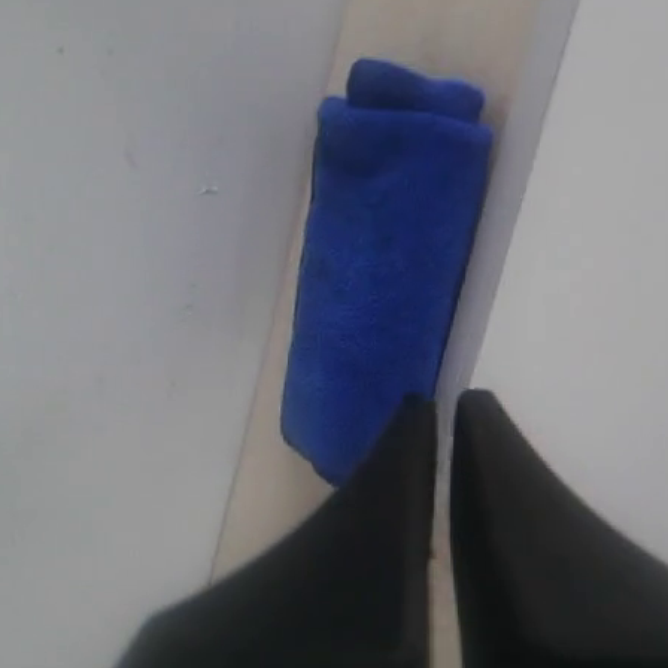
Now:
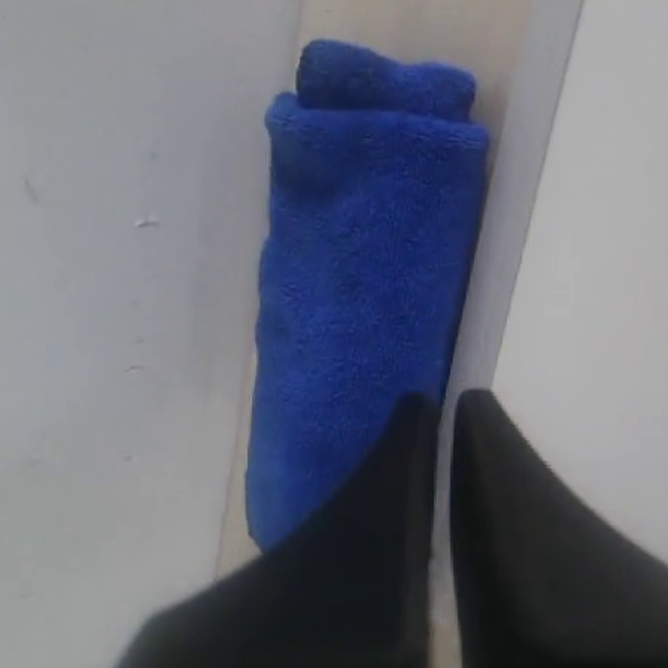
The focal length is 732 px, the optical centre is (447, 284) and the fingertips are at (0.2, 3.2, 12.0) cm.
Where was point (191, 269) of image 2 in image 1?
[238, 232]
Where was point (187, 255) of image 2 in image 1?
[236, 221]
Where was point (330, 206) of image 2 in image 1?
[369, 182]
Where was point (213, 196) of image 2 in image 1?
[260, 173]
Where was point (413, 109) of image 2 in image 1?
[438, 112]
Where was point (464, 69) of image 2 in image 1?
[476, 85]
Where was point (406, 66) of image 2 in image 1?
[433, 80]
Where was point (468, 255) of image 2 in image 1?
[473, 229]
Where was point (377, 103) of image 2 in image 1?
[411, 106]
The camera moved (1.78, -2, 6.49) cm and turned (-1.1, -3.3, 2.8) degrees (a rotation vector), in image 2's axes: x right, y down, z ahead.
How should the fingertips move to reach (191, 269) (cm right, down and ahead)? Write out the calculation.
Match in image 1: (238, 232)
Lens distortion: small
With the camera's turn undone = (238, 232) rotated by (1.1, 3.3, -2.8) degrees = (280, 228)
Parallax in x = 280 - 191 = 89 px
Pixels from centre = 280 - 447 = -167 px
Depth = (focal length * move right - pixels from centre * move ahead) / parallax = (732 * 1.78 - (-167) * 6.49) / 89 = (1302.96 - (-1083.83)) / 89 = 2386.79 / 89 = 26.8 cm
Right of the camera = (x - centre x) * depth / focal length = (191 - 447) * 26.8 / 732 = -9.4 cm
Down from the camera = (y - centre y) * depth / focal length = (269 - 284) * 26.8 / 732 = -0.5 cm
Offset = (right, down, depth) - fingertips = (-9.4, -0.5, 26.8) - (0.2, 3.2, 12.0) = (-9.6, -3.7, 14.8) cm
Between the fingers? no
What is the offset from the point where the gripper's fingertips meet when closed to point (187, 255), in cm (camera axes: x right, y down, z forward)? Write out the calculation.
Match in image 1: (236, 221)
Lens distortion: small
With the camera's turn undone = (236, 221) rotated by (1.1, 3.3, -2.8) degrees = (278, 217)
Parallax in x = 278 - 187 = 91 px
Pixels from centre = 278 - 447 = -169 px
Depth = (focal length * move right - pixels from centre * move ahead) / parallax = (732 * 1.78 - (-169) * 6.49) / 91 = (1302.96 - (-1096.81)) / 91 = 2399.77 / 91 = 26.4 cm
Right of the camera = (x - centre x) * depth / focal length = (187 - 447) * 26.4 / 732 = -9.4 cm
Down from the camera = (y - centre y) * depth / focal length = (255 - 284) * 26.4 / 732 = -1.0 cm
Offset = (right, down, depth) - fingertips = (-9.4, -1.0, 26.4) - (0.2, 3.2, 12.0) = (-9.6, -4.2, 14.4) cm
Between the fingers? no
